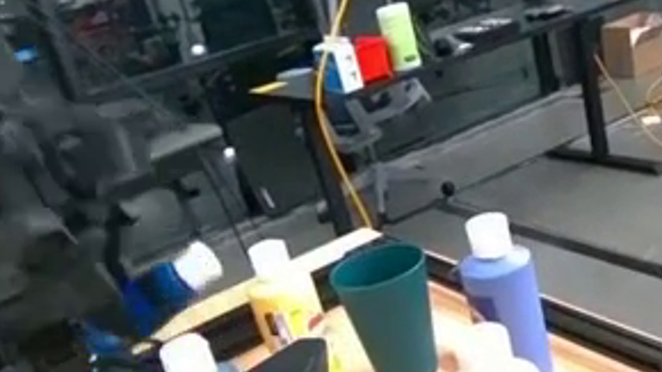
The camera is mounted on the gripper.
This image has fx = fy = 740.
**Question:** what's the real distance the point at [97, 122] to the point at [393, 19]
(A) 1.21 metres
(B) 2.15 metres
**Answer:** (B)

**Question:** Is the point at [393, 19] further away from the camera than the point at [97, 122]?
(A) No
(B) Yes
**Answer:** (B)

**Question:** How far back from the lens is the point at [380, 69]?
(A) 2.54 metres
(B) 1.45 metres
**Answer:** (A)

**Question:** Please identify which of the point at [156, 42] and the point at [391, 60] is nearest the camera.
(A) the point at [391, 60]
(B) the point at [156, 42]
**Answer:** (A)

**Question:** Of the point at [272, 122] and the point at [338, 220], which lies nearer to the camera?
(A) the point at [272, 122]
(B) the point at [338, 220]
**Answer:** (B)

